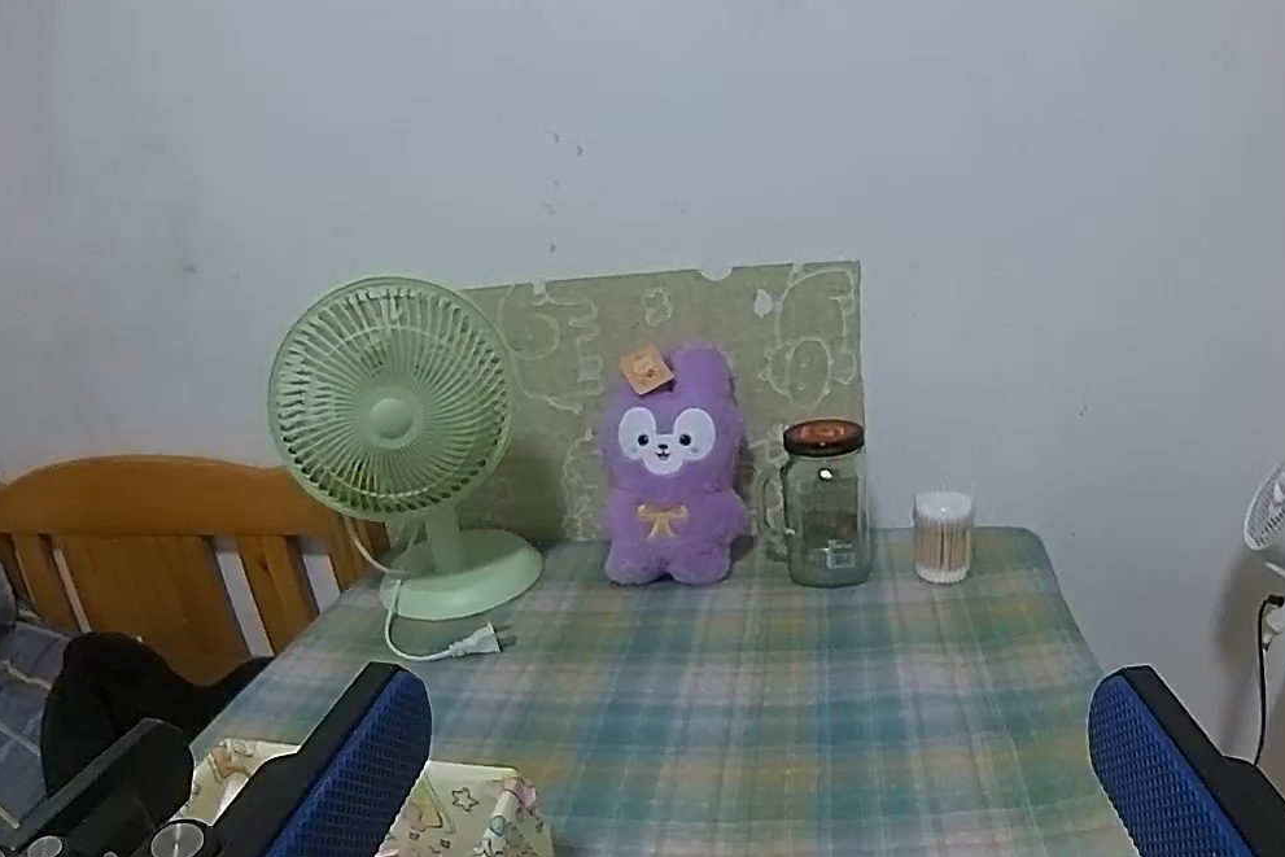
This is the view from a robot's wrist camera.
How broad is the purple plush at pixel (673, 510)? No need to be exact.
Answer:
Approx. 120 millimeters
Measure longest side of the purple plush at pixel (673, 510). No need to be exact.
Answer:
Approx. 211 millimeters
I'd like the distance from the camera to the purple plush at pixel (673, 510). No need to be exact.
Answer:
Approx. 720 millimeters
Please tell me the depth of the green desk fan at pixel (392, 380) as seen from the camera. No need to be exact.
Answer:
Approx. 599 millimeters
